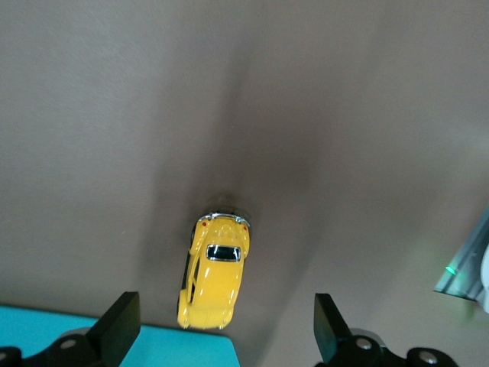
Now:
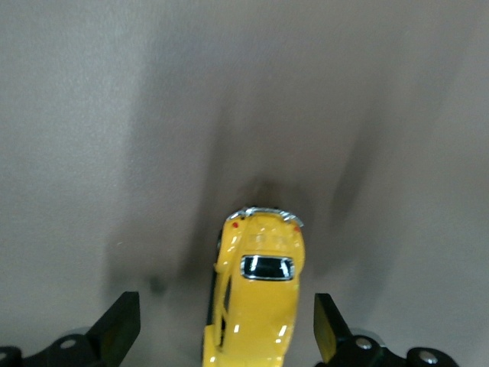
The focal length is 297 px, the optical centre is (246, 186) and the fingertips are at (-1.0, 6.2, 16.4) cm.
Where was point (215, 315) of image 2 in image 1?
[187, 282]
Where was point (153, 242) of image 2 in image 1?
[148, 232]
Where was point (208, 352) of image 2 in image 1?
[182, 307]
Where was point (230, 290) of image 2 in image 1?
[198, 266]
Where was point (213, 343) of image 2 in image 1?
[186, 301]
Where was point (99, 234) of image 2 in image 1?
[110, 225]
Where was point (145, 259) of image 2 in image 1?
[141, 243]
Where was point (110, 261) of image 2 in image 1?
[116, 244]
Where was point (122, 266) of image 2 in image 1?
[125, 247]
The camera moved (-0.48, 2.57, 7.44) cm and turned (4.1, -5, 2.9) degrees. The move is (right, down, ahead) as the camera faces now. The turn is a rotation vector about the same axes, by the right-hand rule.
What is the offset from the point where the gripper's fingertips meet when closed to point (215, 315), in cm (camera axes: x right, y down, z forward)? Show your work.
Match in image 1: (187, 282)
Lens distortion: small
Without the rotation = (187, 282) rotated by (-4.1, 5, -2.9) degrees = (218, 307)
Disparity in y = 307 − 315 = -8 px, too small to triangulate
Depth by eye ≈ 15.0 cm
Right of the camera = (x − centre x) × depth / focal length = (215 − 246) × 15.0 / 297 = -1.6 cm
Down from the camera = (y − centre y) × depth / focal length = (315 − 186) × 15.0 / 297 = 6.5 cm
Offset = (right, down, depth) − fingertips = (-1.6, 6.5, 15.0) − (-1.0, 6.2, 16.4) = (-0.6, 0.3, -1.4) cm
Is that point where the fingertips would close? yes
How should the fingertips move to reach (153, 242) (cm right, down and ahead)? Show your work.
Match in image 1: (148, 232)
Lens distortion: small, but the shift is too small to rely on once the turn is undone
Depth by eye ≈ 15.9 cm
Right of the camera = (x − centre x) × depth / focal length = (153 − 246) × 15.9 / 297 = -5.0 cm
Down from the camera = (y − centre y) × depth / focal length = (242 − 186) × 15.9 / 297 = 3.0 cm
Offset = (right, down, depth) − fingertips = (-5.0, 3.0, 15.9) − (-1.0, 6.2, 16.4) = (-4.0, -3.2, -0.5) cm
Is that point where the fingertips would close? no
